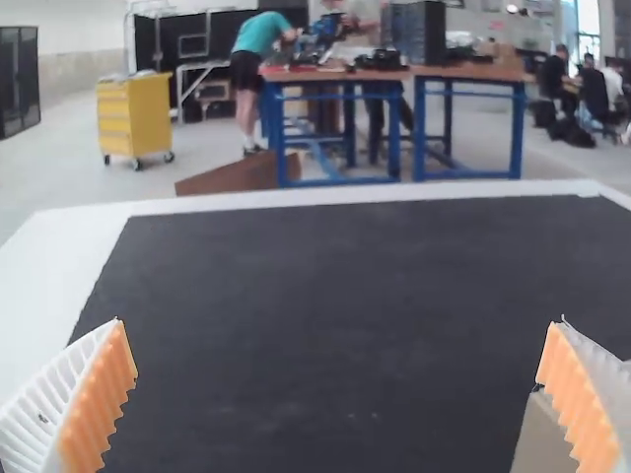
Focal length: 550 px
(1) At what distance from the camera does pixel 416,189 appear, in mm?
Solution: I'd say 1109 millimetres.
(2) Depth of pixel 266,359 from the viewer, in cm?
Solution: It's roughly 51.9 centimetres from the lens.
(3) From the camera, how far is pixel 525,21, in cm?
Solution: It's 782.6 centimetres away.
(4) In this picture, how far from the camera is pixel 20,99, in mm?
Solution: 6620 millimetres from the camera.
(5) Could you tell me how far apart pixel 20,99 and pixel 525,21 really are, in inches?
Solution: About 323.0 inches apart.
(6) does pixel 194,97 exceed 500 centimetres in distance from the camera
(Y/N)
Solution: Y
